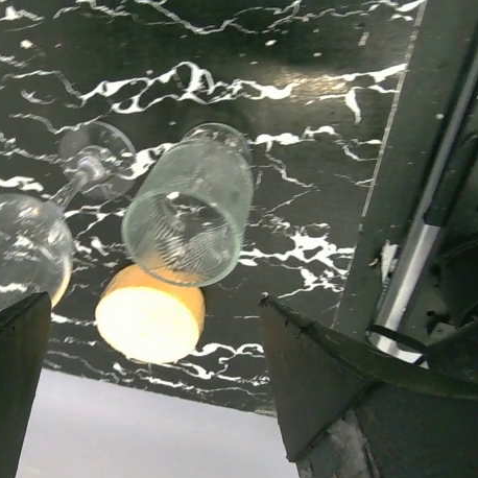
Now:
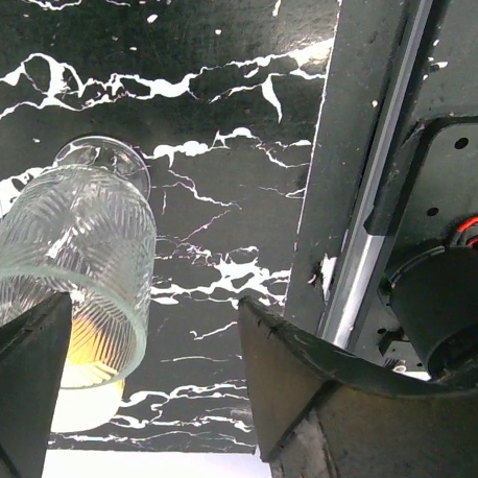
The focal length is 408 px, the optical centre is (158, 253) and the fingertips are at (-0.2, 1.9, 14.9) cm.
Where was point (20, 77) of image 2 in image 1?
[170, 78]
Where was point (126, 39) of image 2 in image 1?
[250, 56]
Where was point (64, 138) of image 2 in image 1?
[192, 123]
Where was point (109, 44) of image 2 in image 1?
[237, 58]
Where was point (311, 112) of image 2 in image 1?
[384, 118]
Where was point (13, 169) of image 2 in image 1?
[151, 143]
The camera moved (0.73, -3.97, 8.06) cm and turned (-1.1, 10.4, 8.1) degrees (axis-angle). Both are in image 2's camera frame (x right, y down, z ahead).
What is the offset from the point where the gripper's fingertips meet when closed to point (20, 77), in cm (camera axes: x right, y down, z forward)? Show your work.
In image 1: (170, 78)
Lens distortion: small
With the camera's turn undone = (170, 78) rotated by (1.1, -10.4, -8.1) degrees = (69, 71)
Disparity in x = 69 - 20 = 49 px
Pixels from centre = 69 - 158 = -89 px
Depth = (focal length * move right - pixels from centre * move ahead) / disparity = (408 * 0.73 - (-89) * 8.06) / 49 = (297.84 - (-717.34)) / 49 = 1015.18 / 49 = 20.7 cm
Right of the camera = (x - centre x) * depth / focal length = (20 - 158) * 20.7 / 408 = -7.0 cm
Down from the camera = (y - centre y) * depth / focal length = (77 - 253) * 20.7 / 408 = -8.9 cm
From the fingertips = (right, down, depth) - fingertips = (-7.0, -8.9, 20.7) - (-0.2, 1.9, 14.9) = (-6.8, -10.8, 5.8) cm
Between the fingers? no
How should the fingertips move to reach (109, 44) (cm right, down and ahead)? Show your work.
In image 1: (237, 58)
Lens distortion: small, but there's too little parallax to triangulate reliably
Depth: about 18.8 cm
Right of the camera = (x - centre x) * depth / focal length = (109 - 158) * 18.8 / 408 = -2.3 cm
Down from the camera = (y - centre y) * depth / focal length = (44 - 253) * 18.8 / 408 = -9.6 cm
From the fingertips = (right, down, depth) - fingertips = (-2.3, -9.6, 18.8) - (-0.2, 1.9, 14.9) = (-2.1, -11.5, 3.9) cm
Between the fingers? no
